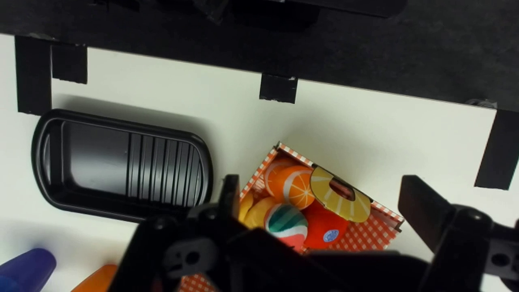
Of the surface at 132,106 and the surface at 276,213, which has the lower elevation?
surface at 132,106
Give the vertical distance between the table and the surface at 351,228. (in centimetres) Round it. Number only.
5
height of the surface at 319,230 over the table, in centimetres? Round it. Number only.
9
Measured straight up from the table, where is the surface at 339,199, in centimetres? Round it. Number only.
12
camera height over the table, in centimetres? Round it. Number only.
41
